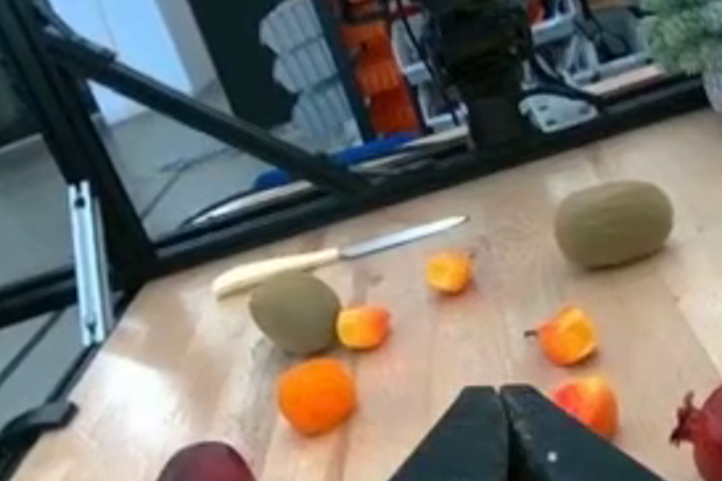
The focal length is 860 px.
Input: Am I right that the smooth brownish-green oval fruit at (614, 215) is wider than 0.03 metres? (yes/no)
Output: yes
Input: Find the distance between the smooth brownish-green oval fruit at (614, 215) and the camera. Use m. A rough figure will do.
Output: 0.51
